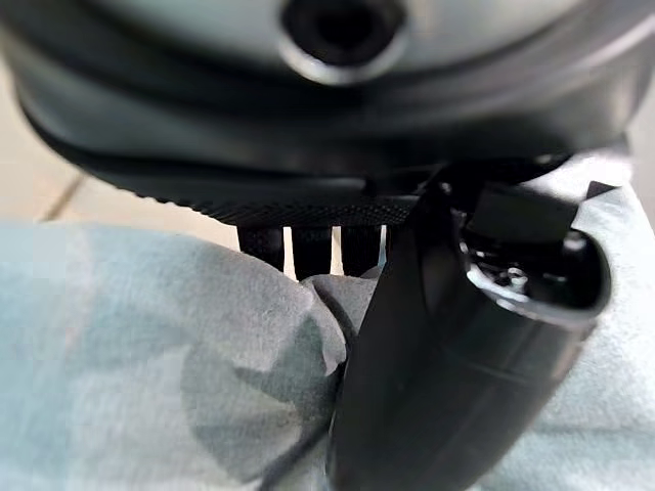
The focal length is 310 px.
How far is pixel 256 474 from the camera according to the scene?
3.17 inches

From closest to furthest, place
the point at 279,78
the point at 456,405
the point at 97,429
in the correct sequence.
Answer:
the point at 279,78, the point at 456,405, the point at 97,429

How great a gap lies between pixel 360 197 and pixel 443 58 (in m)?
0.030

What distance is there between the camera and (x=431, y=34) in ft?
0.140

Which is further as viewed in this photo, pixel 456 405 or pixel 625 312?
pixel 625 312

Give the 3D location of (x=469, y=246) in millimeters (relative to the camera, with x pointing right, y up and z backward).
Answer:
(25, 2, -62)

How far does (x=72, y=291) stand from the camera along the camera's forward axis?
4.13 inches

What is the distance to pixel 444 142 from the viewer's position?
2.14 inches

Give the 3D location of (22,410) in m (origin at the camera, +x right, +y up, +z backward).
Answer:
(-0.099, -0.047, -0.094)

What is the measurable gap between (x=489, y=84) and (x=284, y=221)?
5.5cm

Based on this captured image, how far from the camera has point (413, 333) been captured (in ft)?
0.230

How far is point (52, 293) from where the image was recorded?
0.104 metres

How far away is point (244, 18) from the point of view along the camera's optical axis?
40mm

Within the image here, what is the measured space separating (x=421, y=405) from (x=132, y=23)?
0.283 ft

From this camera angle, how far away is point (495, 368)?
61 mm

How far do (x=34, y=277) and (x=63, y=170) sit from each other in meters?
0.325

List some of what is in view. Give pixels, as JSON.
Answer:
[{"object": "grey cloth", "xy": [154, 349]}]

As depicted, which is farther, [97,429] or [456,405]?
[97,429]
